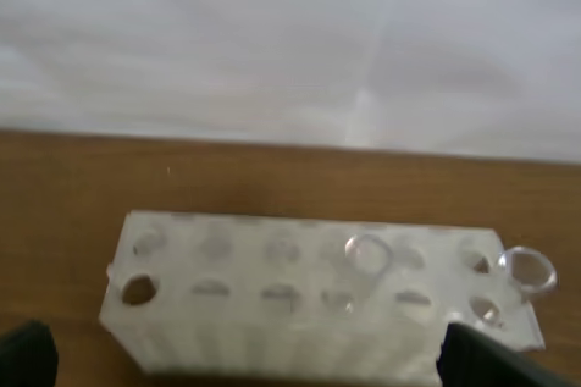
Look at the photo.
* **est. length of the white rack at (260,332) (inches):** 7.3
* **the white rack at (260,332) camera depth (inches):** 7.4
